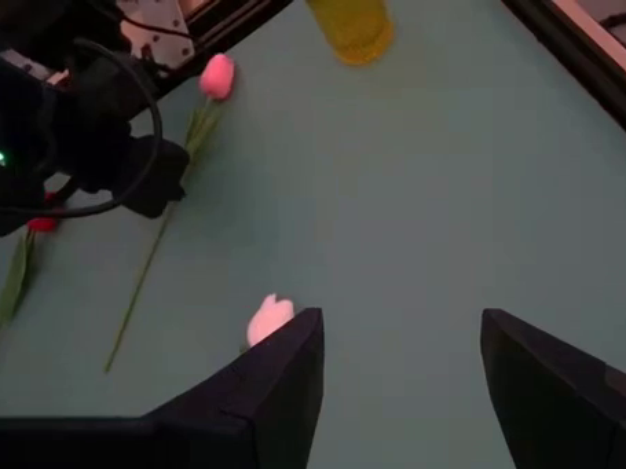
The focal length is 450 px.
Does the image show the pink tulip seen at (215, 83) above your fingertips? Yes
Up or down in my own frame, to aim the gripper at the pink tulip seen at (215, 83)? Up
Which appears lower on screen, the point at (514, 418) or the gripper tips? The point at (514, 418)
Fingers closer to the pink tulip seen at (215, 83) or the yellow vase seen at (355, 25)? The yellow vase
